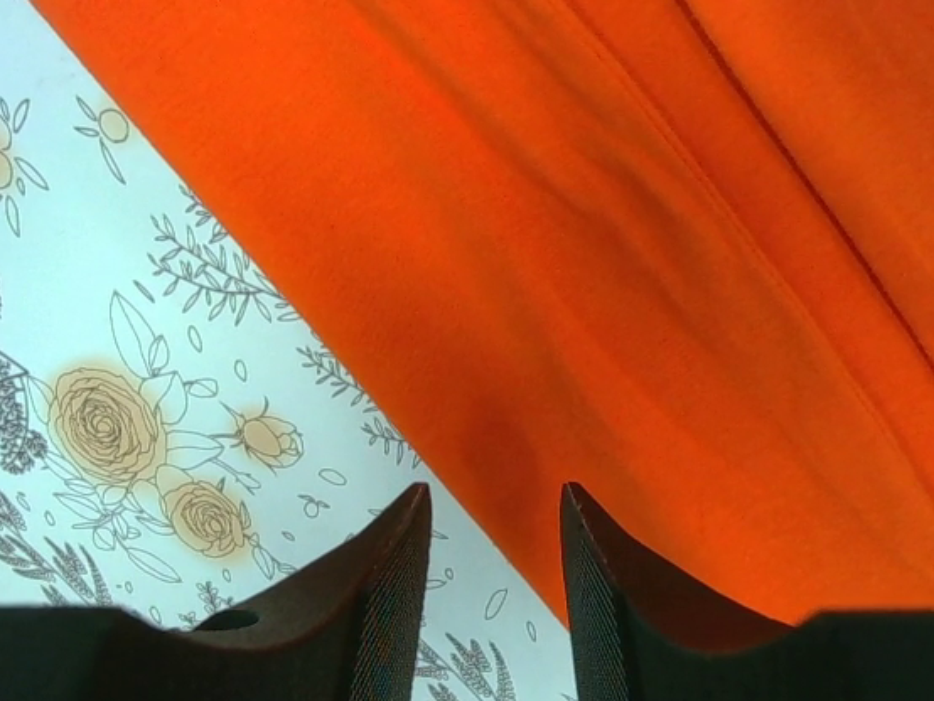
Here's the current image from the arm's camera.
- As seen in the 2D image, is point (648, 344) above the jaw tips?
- Yes
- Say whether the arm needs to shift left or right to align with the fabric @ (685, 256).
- Right
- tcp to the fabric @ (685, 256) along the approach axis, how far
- Around 4 cm
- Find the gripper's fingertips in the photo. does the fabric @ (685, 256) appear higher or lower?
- Higher
